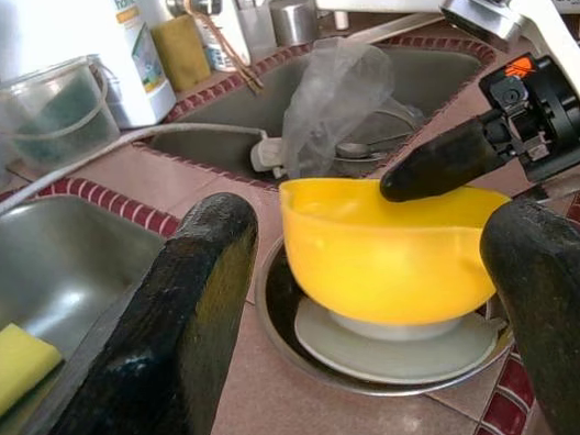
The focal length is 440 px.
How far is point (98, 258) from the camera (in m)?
0.475
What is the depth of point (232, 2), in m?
0.641
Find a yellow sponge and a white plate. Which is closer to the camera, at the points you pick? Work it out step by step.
Yellow sponge: at (18, 358), depth ≈ 43.2 cm
White plate: at (449, 355), depth ≈ 21.1 cm
Compare the depths: 21.1 < 43.2
Answer: white plate
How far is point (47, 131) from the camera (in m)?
0.436
